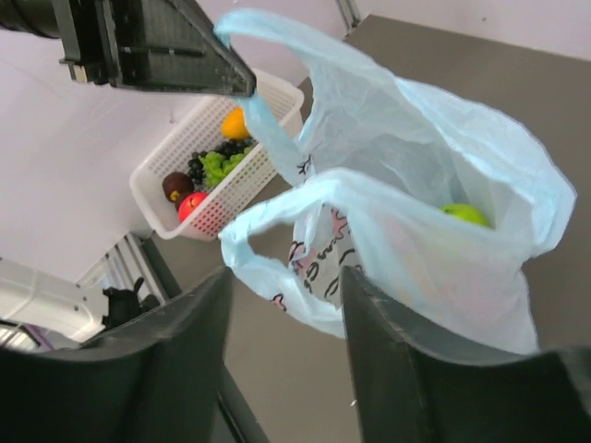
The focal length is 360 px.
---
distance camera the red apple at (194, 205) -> approximately 25.9in
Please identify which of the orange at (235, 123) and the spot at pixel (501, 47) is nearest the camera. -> the spot at pixel (501, 47)
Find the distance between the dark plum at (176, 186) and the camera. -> approximately 29.5in
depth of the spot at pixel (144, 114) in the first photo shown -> approximately 28.8in
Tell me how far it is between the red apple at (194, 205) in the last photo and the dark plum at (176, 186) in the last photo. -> approximately 4.6in
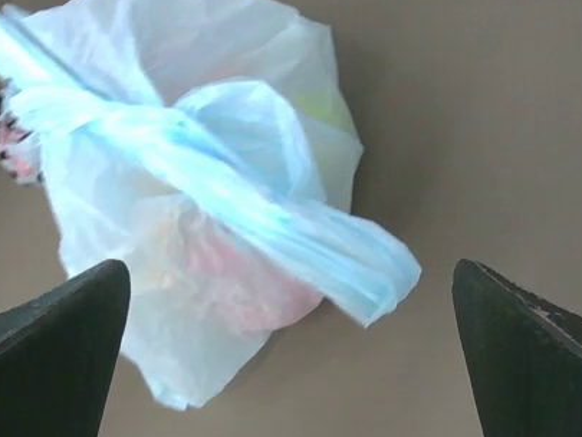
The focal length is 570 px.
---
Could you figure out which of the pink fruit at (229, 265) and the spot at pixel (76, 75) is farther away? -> the pink fruit at (229, 265)
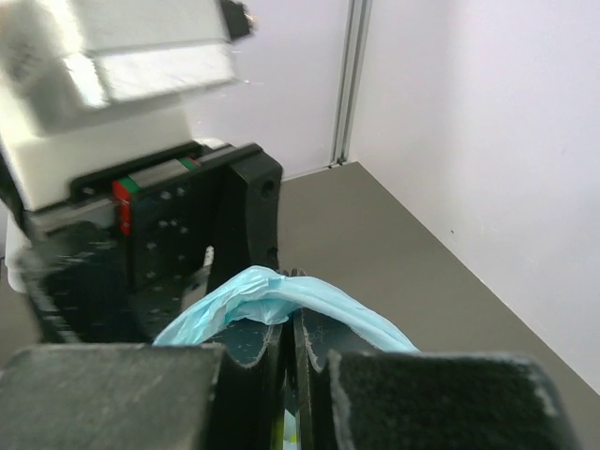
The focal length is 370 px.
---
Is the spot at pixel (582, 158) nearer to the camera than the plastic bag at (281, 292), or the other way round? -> the plastic bag at (281, 292)
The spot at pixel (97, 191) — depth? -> approximately 4.5in
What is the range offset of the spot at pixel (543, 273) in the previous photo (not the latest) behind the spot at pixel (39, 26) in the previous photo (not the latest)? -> approximately 4.7in
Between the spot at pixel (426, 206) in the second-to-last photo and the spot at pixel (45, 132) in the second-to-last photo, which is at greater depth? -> the spot at pixel (426, 206) in the second-to-last photo
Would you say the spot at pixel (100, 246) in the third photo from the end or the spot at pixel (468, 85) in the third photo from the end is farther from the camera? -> the spot at pixel (100, 246) in the third photo from the end
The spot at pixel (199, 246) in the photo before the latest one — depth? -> approximately 10.3in
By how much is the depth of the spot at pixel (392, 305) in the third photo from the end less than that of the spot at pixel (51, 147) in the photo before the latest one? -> 5.9in
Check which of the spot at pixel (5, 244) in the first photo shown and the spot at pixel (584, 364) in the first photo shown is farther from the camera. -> the spot at pixel (5, 244) in the first photo shown
